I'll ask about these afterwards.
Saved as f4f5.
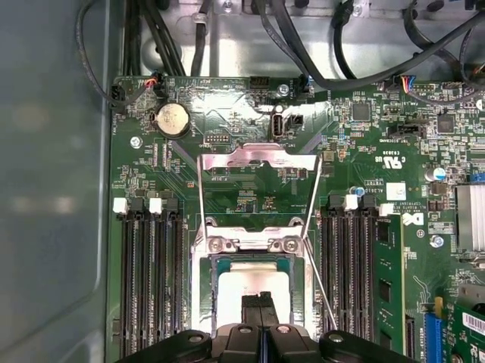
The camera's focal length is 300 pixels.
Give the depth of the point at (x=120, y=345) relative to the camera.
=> approx. 181mm
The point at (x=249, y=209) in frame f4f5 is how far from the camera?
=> approx. 192mm
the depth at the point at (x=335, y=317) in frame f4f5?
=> approx. 187mm
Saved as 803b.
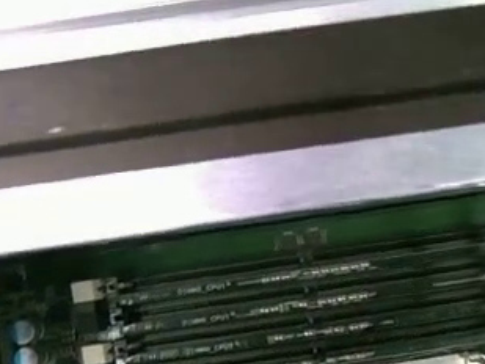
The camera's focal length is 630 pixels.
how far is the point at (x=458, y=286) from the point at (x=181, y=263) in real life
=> approx. 94mm
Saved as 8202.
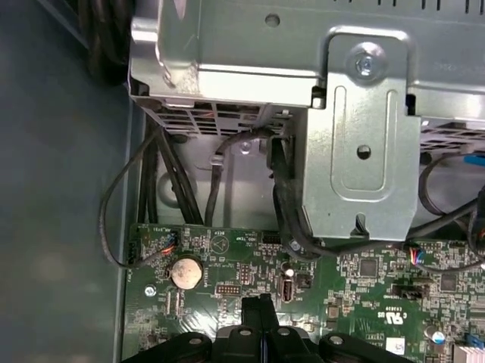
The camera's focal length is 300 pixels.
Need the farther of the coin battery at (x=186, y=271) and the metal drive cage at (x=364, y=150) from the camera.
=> the coin battery
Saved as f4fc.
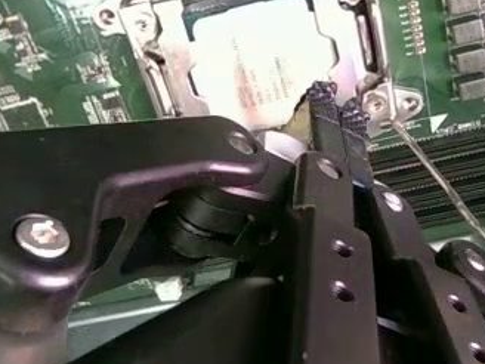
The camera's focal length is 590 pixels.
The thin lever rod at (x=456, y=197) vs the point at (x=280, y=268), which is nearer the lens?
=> the point at (x=280, y=268)
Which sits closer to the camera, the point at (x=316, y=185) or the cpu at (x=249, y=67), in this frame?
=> the point at (x=316, y=185)
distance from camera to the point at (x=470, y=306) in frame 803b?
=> approx. 200mm
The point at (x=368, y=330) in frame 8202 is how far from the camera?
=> approx. 204mm
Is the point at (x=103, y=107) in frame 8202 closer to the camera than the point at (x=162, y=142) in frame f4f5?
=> yes
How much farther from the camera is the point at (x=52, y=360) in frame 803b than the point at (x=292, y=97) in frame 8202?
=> 92mm
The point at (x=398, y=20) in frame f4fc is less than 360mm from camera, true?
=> yes
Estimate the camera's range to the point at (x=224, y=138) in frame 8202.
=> approx. 213mm
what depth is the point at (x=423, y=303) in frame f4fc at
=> approx. 90mm
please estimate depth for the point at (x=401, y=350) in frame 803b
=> approx. 201mm
